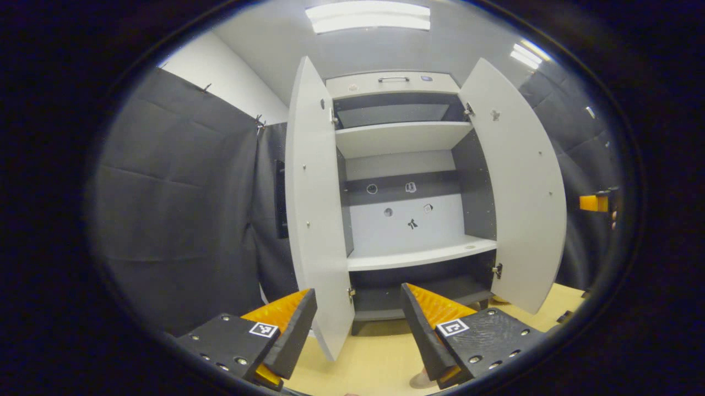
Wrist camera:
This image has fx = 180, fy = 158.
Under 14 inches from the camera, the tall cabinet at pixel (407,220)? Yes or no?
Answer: no
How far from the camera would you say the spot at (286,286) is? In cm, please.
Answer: It's about 97.0 centimetres away.
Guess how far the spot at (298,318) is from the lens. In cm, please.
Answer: That's 9.2 centimetres.
